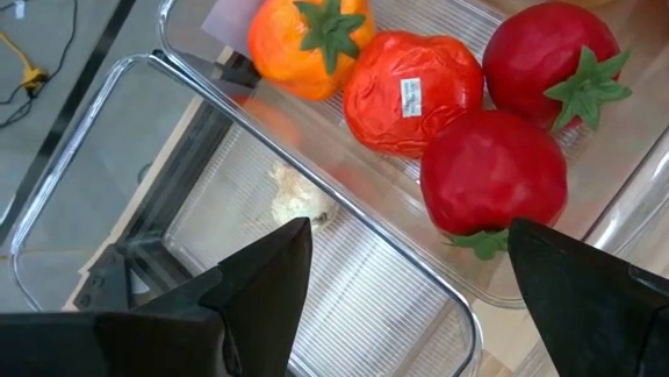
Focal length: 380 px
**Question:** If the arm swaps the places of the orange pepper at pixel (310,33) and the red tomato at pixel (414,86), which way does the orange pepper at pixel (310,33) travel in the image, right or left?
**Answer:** right

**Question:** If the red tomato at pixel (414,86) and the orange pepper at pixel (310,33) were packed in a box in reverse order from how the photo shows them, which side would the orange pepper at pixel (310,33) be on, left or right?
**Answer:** right

